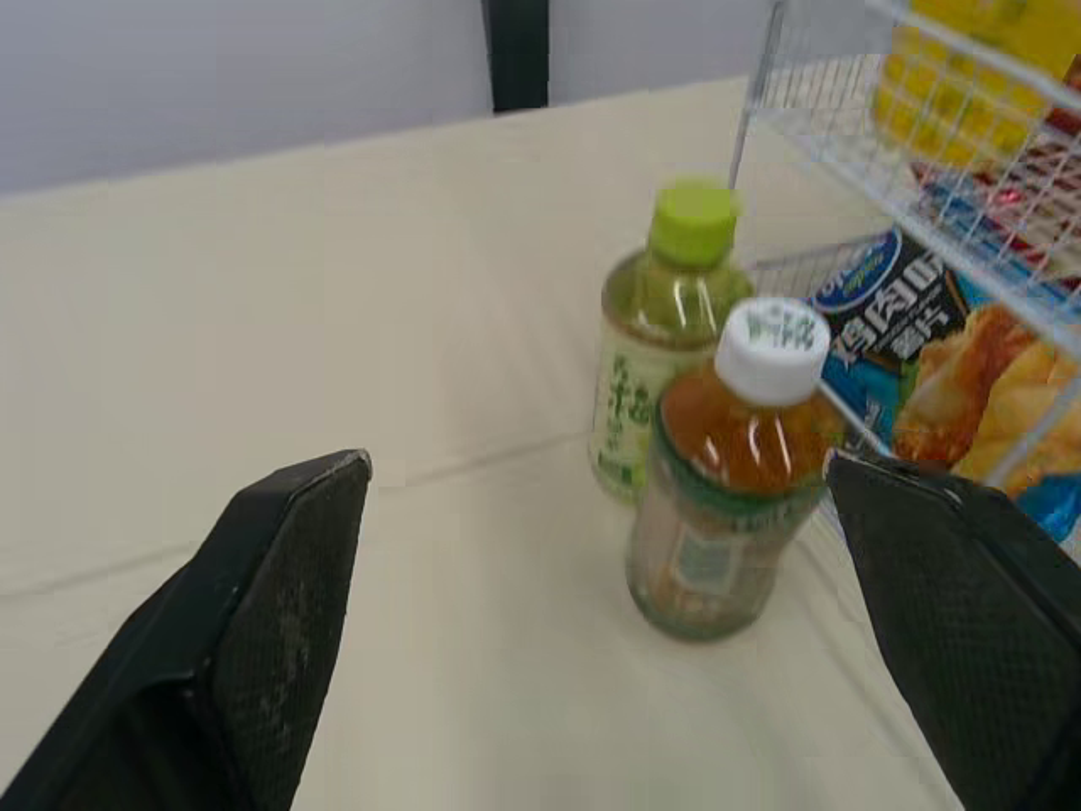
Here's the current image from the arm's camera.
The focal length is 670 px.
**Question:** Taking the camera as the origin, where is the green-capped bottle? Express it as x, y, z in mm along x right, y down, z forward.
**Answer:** (47, -41, 247)

